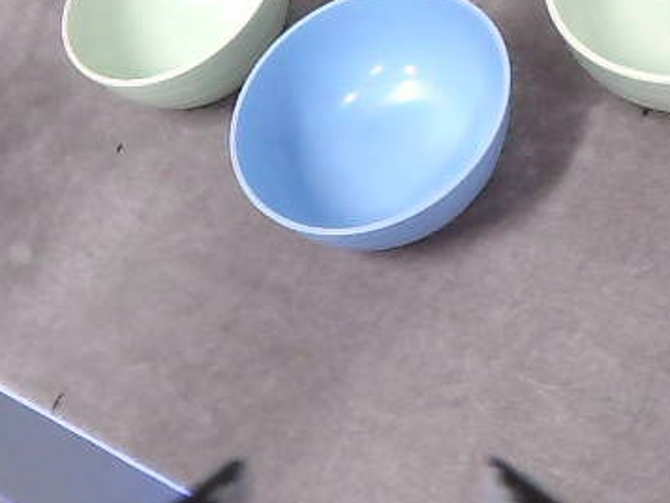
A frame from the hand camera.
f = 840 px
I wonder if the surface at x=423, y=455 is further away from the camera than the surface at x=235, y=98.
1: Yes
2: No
2
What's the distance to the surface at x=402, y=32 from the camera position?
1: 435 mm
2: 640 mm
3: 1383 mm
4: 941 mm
1
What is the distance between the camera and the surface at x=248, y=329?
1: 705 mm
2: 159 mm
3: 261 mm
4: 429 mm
4
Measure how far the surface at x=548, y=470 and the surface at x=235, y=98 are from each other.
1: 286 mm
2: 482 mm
1
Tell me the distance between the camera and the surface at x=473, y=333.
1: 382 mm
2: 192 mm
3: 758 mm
1
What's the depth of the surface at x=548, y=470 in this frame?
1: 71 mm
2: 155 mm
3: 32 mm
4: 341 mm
4
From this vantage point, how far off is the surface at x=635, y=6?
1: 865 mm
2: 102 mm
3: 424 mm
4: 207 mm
3
